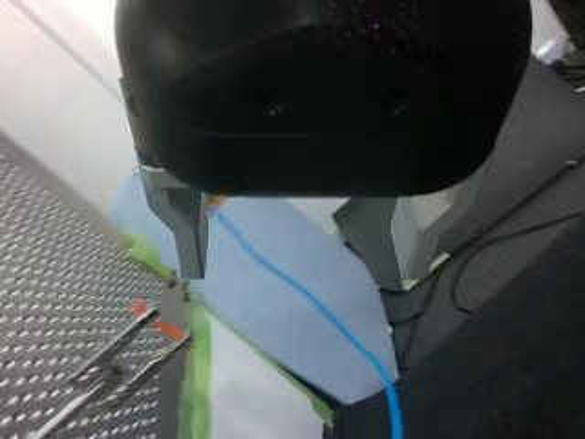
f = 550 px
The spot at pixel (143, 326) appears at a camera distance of 0.275 m.
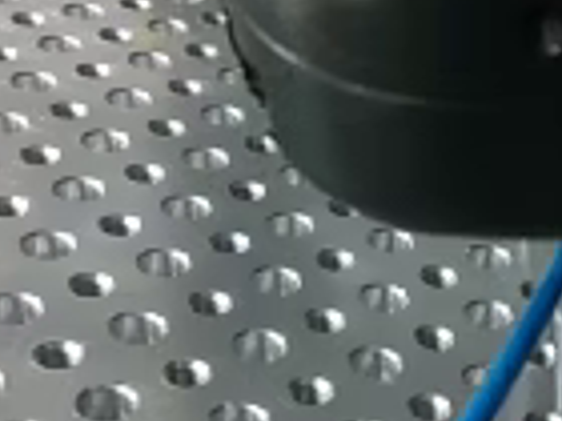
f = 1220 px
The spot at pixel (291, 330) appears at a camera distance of 0.216 m.
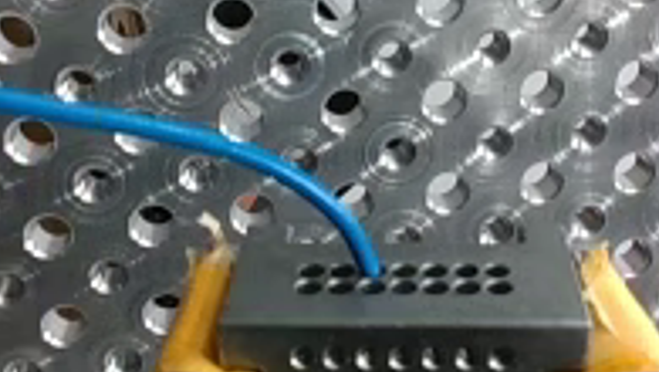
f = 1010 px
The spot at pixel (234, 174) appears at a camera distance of 0.203 m.
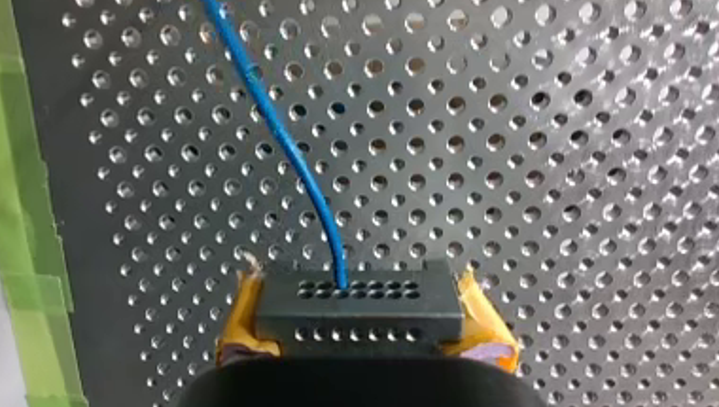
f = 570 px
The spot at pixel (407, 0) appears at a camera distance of 0.271 m.
